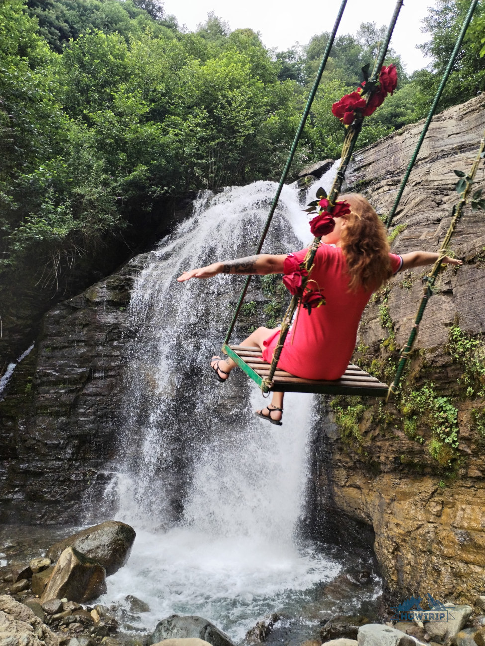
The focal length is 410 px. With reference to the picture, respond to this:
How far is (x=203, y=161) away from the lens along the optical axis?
13.7 meters

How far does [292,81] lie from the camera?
60.8 feet

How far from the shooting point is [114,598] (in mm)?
5035

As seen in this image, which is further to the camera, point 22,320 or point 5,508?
point 22,320

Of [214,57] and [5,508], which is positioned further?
[214,57]

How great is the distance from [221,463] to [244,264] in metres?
5.93

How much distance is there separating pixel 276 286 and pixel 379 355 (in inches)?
152

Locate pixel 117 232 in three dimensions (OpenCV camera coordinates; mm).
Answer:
(-3640, -2621, 11844)

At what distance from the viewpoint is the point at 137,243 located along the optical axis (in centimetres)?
1306

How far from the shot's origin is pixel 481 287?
4.21 m

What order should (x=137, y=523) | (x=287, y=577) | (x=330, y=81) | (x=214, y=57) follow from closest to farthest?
(x=287, y=577), (x=137, y=523), (x=214, y=57), (x=330, y=81)

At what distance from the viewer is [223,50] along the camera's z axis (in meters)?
19.2

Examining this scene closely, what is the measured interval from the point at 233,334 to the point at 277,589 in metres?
4.54

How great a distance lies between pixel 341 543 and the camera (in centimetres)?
635

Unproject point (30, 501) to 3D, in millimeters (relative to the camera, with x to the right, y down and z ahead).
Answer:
(-3897, 3281, 7484)

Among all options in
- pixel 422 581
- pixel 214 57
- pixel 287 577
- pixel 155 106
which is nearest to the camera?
pixel 422 581

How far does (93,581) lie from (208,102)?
1497 centimetres

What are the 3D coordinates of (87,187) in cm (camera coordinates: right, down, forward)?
(-384, -337, 1009)

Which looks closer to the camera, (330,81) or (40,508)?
(40,508)

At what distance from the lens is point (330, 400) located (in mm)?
6488

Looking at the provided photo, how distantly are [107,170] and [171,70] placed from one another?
6768 mm

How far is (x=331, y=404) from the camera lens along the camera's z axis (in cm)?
638

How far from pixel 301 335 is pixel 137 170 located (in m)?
10.6
